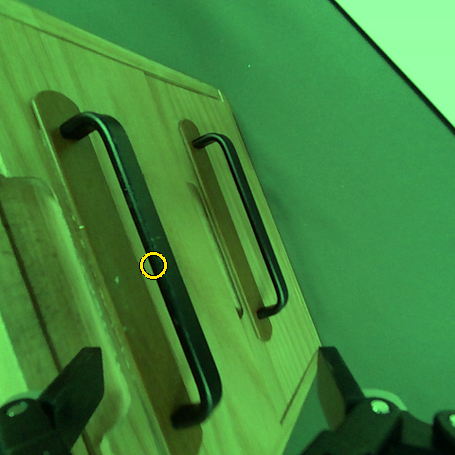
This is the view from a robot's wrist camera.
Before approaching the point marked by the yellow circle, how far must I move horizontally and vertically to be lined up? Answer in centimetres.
Needs 2.9 cm left and 3.0 cm up to point at the point marked by the yellow circle.
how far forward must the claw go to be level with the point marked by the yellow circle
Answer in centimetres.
I'd say 3.5 cm.
